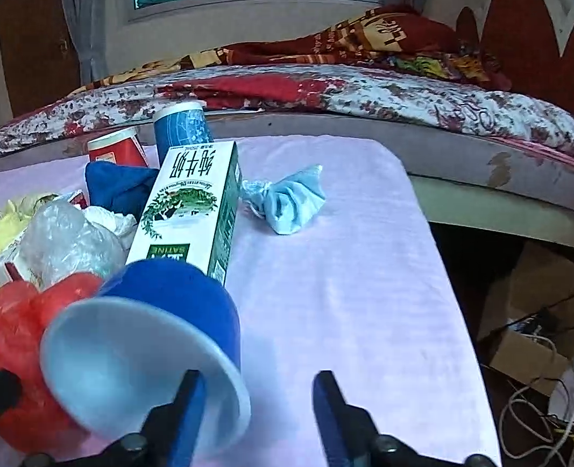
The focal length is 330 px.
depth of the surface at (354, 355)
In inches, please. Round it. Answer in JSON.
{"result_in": 7}

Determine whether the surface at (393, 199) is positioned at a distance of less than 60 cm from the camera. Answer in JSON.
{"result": true}

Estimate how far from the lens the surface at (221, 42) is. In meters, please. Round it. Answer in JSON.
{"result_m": 1.74}

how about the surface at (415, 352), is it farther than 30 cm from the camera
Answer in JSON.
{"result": false}

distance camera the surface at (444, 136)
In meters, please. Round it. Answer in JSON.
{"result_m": 0.54}

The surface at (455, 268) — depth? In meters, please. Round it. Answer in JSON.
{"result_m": 0.93}

